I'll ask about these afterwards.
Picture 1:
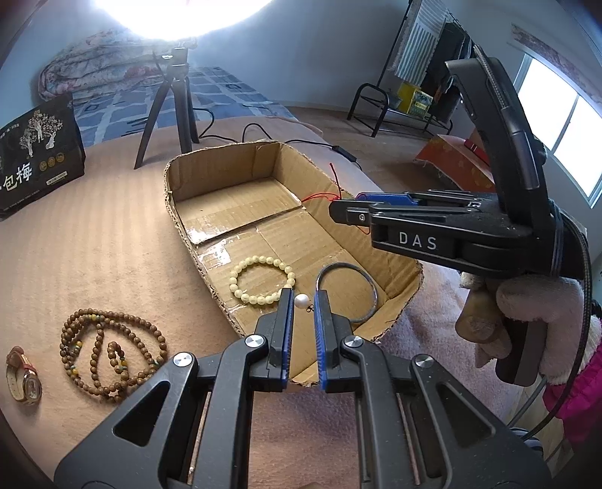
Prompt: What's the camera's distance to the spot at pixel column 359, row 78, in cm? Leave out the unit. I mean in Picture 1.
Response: 172.0

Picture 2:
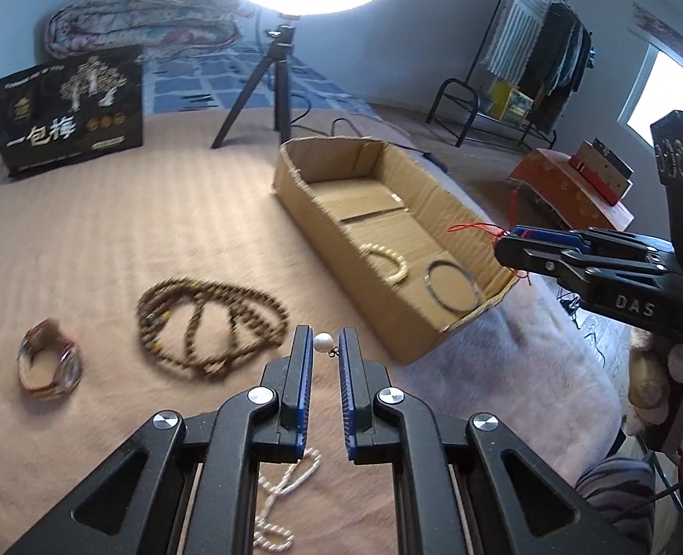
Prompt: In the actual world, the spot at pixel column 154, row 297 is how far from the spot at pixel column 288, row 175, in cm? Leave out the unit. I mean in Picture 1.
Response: 23.3

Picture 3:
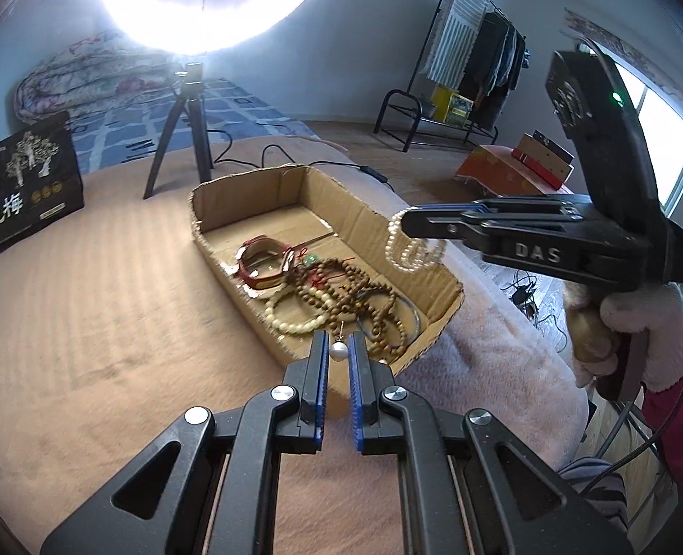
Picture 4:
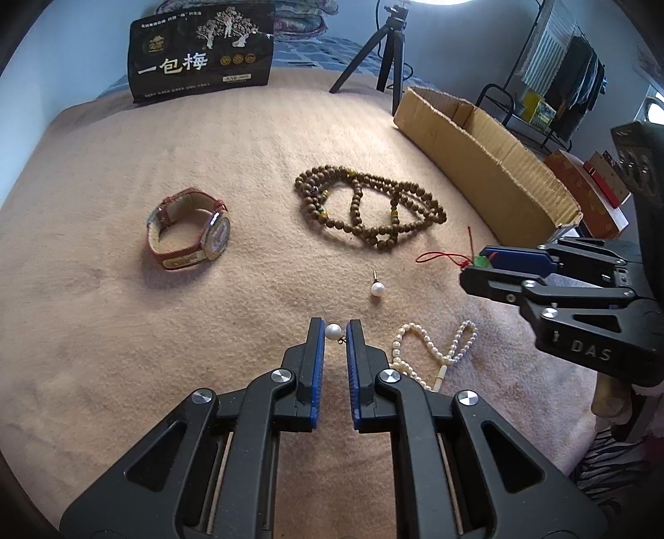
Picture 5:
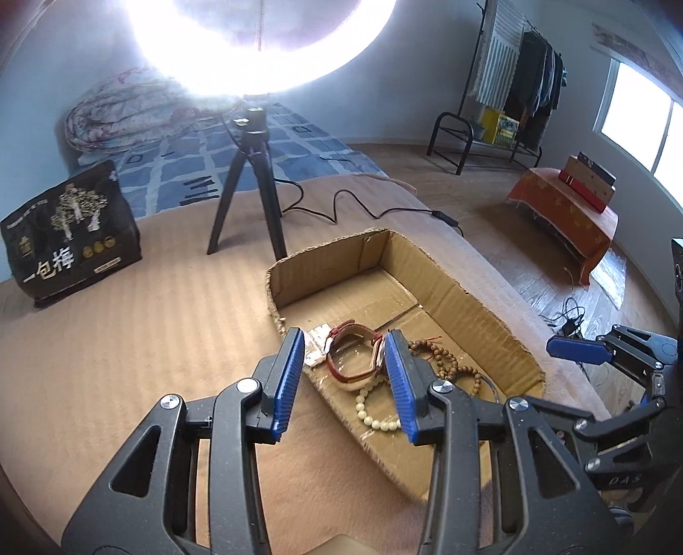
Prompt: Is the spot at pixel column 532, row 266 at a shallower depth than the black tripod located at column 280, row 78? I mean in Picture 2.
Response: yes

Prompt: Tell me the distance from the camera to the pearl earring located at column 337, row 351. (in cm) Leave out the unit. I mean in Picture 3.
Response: 12.2

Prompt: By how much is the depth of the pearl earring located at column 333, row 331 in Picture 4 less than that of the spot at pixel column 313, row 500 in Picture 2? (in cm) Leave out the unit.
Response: 2.6

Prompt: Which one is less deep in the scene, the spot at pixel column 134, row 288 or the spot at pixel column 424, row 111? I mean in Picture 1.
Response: spot at pixel column 134, row 288

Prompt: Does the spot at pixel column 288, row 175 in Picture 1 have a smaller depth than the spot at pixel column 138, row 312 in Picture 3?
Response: no

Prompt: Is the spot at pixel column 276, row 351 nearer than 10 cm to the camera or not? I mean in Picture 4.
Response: no

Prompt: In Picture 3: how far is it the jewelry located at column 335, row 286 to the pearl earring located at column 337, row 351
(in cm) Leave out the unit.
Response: 17.2

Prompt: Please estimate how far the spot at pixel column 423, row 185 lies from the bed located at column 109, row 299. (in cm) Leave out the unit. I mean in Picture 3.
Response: 145.5

